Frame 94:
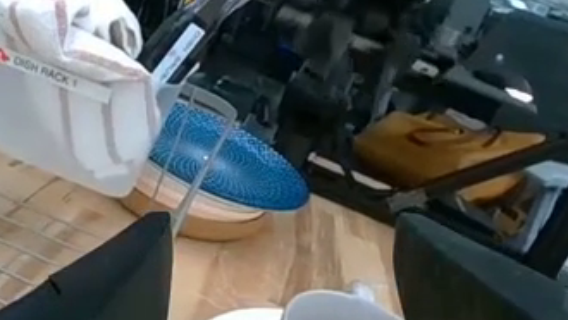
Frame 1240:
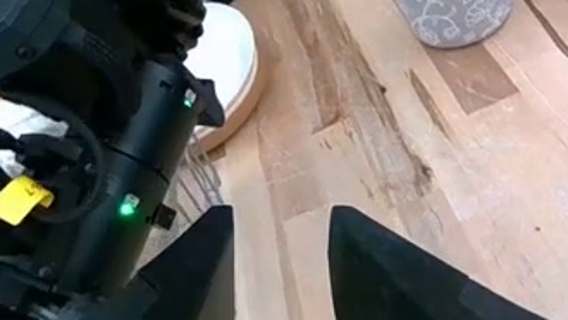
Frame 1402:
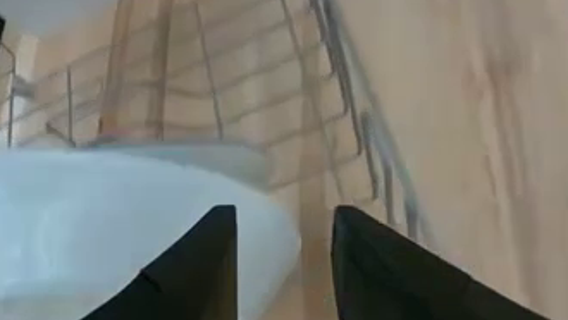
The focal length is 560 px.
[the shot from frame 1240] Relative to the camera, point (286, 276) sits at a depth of 46 cm.
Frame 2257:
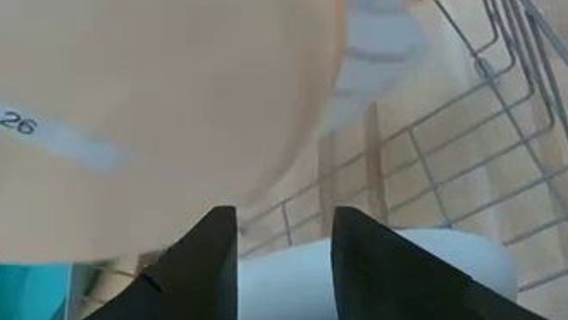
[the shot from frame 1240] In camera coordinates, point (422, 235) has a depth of 43 cm.
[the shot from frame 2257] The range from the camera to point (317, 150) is 49 cm.
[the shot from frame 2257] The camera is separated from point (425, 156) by 42 cm.
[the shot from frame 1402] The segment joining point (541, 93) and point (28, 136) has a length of 37 cm.
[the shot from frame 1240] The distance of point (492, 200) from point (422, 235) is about 6 cm.
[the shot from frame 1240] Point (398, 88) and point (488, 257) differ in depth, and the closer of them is point (488, 257).
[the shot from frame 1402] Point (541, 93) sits 31 cm from the camera.
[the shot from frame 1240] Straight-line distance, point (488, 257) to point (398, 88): 19 cm.
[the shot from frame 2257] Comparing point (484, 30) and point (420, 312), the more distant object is point (484, 30).
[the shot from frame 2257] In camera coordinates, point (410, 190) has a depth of 41 cm.
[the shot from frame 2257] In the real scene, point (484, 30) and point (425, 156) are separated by 11 cm, point to point.
